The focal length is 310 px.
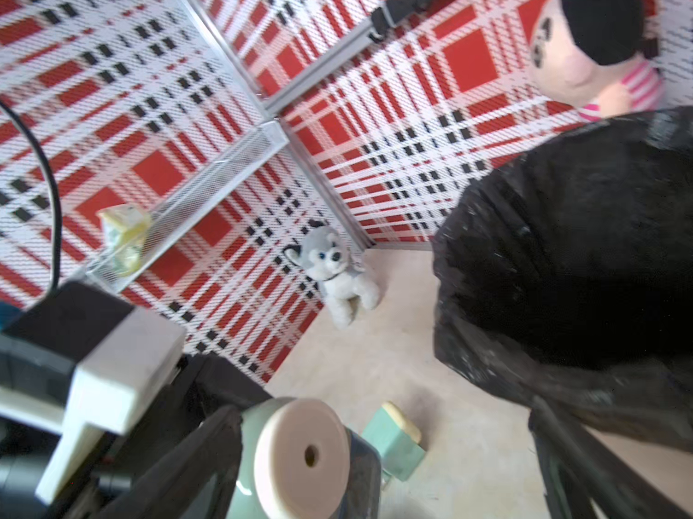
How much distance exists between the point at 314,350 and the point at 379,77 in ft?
1.900

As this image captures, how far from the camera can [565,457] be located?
6.7 centimetres

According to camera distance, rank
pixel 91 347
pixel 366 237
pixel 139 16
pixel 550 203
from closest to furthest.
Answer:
pixel 91 347, pixel 550 203, pixel 139 16, pixel 366 237

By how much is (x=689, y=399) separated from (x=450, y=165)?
0.540 metres

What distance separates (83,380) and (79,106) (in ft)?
2.407

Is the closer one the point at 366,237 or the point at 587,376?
the point at 587,376

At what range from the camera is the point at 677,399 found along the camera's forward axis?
0.371ft

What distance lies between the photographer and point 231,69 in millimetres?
778

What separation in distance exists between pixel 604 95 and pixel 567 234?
13.6 cm

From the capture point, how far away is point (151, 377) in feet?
0.406

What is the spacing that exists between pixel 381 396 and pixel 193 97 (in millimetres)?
731

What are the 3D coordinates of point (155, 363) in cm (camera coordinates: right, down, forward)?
(-7.0, 3.6, 12.6)

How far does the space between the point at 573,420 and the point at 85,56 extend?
2.908ft

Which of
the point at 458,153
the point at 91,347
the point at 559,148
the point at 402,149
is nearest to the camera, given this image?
the point at 91,347

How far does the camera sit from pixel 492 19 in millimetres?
379

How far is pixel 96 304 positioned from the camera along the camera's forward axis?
12.9cm

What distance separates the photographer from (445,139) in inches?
21.96

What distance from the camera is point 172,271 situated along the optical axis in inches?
29.10

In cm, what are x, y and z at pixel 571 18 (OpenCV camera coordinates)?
(20.6, -20.6, 25.5)

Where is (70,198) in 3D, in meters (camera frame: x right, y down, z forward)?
(-0.503, -0.107, 0.636)

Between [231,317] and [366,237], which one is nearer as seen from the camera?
[231,317]

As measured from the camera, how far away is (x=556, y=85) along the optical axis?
0.275 meters

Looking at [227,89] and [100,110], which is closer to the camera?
[100,110]
